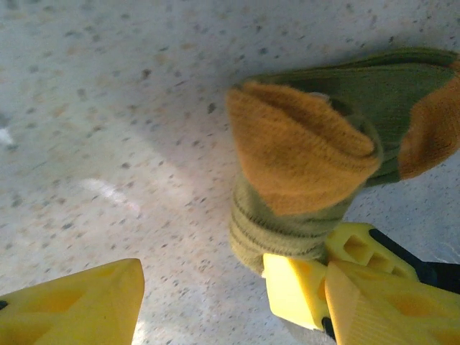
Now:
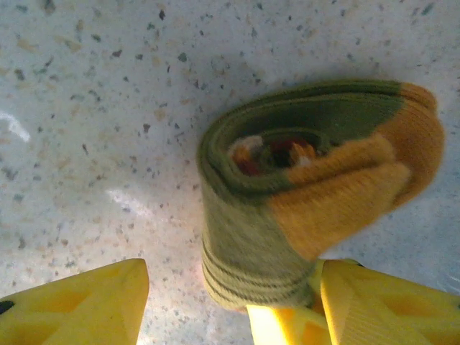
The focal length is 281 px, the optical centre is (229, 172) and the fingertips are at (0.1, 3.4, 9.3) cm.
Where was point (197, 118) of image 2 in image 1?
[198, 66]
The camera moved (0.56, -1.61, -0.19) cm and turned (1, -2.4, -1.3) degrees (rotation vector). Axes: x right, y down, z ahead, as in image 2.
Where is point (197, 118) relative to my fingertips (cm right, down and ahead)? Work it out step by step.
In image 1: (198, 66)
Lens distortion: small
Without the rotation = (198, 66) rotated by (-1, 2.4, 1.3) degrees = (212, 71)
Disparity in y = 71 - 118 = -47 px
Pixels from centre = 71 - 172 = -101 px
Depth = (focal length * move down - pixels from centre * move ahead) / disparity = (281 * (-1.61) - (-101) * (-0.19)) / (-47) = (-452.41 - 19.19) / (-47) = -471.6 / (-47) = 10.0 cm
Right of the camera = (x - centre x) * depth / focal length = (197 - 229) * 10.0 / 281 = -1.1 cm
Down from the camera = (y - centre y) * depth / focal length = (118 - 172) * 10.0 / 281 = -1.9 cm
From the fingertips = (right, down, depth) - fingertips = (-1.1, -1.9, 10.0) - (0.1, 3.4, 9.3) = (-1.2, -5.3, 0.7) cm
If I closed now, would that point be between the fingertips? no
